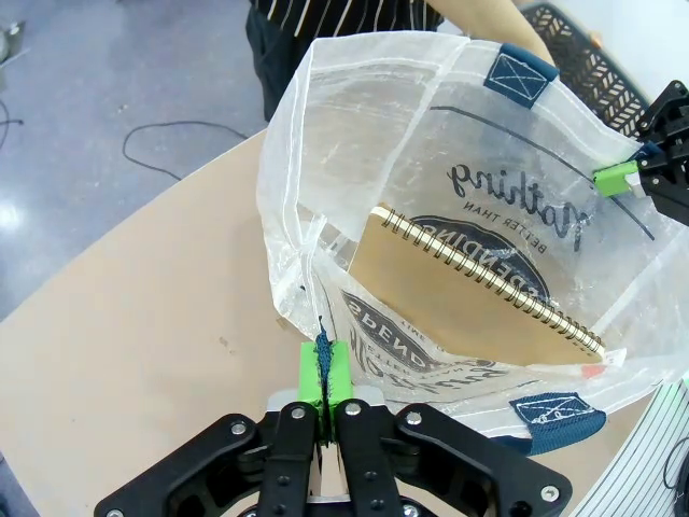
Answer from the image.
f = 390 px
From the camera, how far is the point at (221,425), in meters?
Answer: That's 0.095m.
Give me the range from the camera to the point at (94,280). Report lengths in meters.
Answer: 0.355m, roughly.
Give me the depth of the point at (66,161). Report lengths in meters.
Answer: Maybe 1.341m.
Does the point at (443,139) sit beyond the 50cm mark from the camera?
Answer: No
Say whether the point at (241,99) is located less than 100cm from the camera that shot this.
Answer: No
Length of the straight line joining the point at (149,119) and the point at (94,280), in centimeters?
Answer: Roughly 137.6cm.
